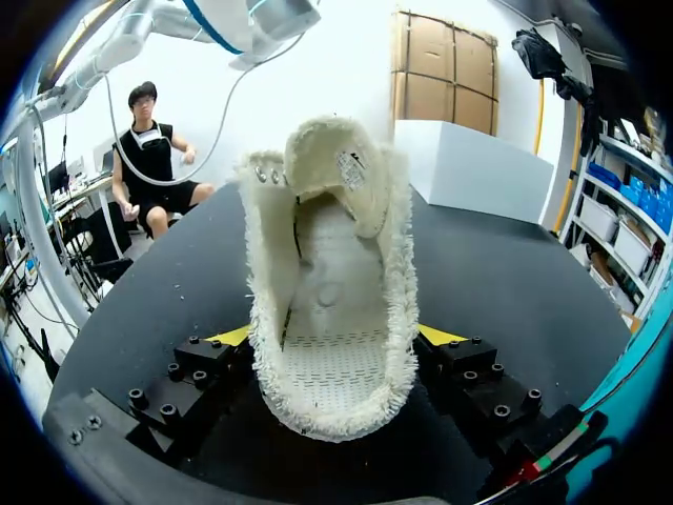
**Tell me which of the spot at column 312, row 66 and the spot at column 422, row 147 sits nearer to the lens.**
The spot at column 422, row 147 is closest.

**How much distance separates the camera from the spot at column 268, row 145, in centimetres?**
Roughly 141.7 cm from the viewpoint.

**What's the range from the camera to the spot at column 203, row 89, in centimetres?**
I'd estimate 115.0 cm.

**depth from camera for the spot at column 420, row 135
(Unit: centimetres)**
Close to 36.8 cm.

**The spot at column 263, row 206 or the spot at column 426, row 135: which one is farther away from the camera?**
The spot at column 426, row 135, by depth.

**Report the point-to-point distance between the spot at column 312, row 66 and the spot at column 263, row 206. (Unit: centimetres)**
Best guess: 157.5 cm.

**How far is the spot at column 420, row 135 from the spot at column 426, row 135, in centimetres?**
Looks like 3.4 cm.

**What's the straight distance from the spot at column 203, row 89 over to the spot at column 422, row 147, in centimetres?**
176.6 cm or so.

